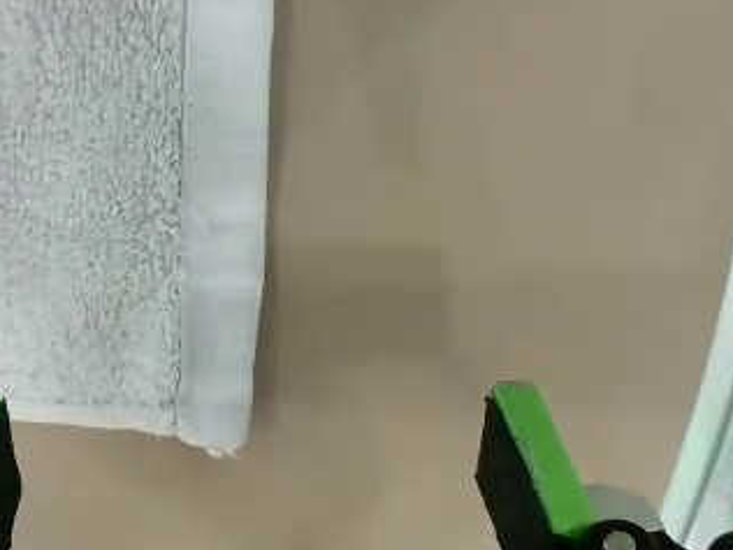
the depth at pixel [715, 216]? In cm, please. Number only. 18.9
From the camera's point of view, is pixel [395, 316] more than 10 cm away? Yes
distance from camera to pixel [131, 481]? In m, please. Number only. 0.197
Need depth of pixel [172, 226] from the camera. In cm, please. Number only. 17.5
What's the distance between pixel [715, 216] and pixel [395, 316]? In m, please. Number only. 0.080
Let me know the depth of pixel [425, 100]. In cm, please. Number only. 17.2
